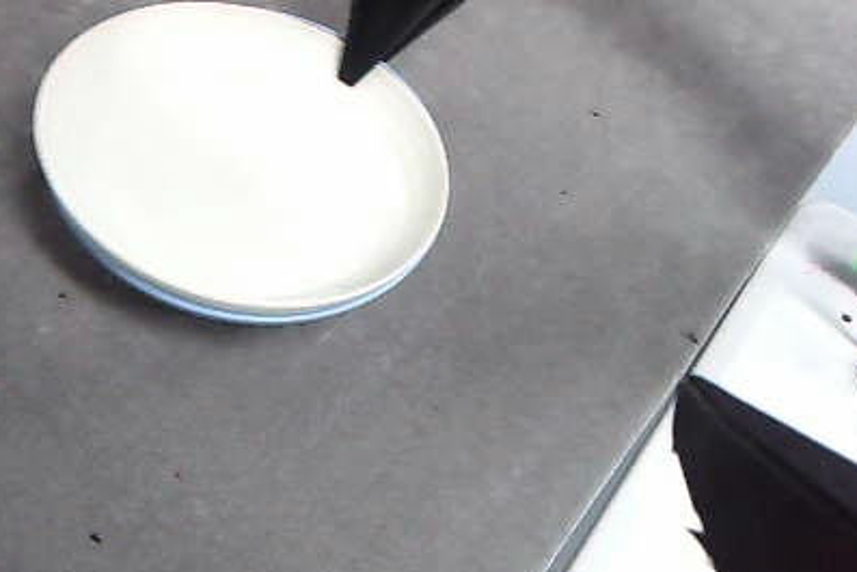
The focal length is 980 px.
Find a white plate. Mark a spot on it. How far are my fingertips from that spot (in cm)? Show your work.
Where the fingertips would meet: at (324, 409), depth ≈ 12.3 cm
White plate: at (253, 188), depth ≈ 51.8 cm
Forward = object depth - fingertip depth = 51.8 - 12.3 = 39.5 cm
Right of the fingertips ≈ -3.4 cm
Down from the fingertips ≈ -2.2 cm
Distance = √(forward² + right² + down²) = √(39.5² + (-3.4)² + (-2.2)²) = 39.7 cm
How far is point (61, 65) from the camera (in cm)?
50.5
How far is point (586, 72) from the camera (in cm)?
65.1
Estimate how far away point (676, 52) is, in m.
0.678
